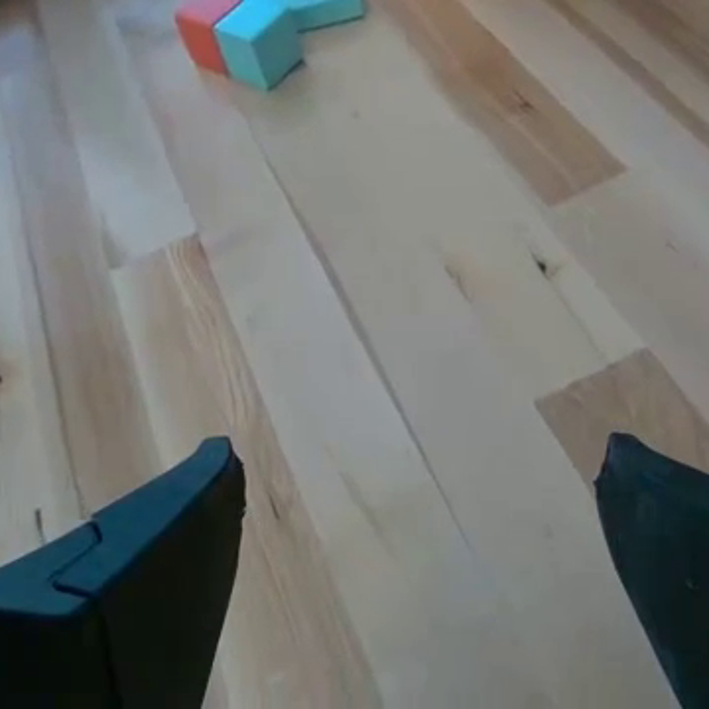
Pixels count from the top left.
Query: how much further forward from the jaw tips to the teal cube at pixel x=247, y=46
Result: About 25.5 cm, forward only.
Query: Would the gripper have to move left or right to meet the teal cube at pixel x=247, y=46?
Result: It's left for the teal cube at pixel x=247, y=46.
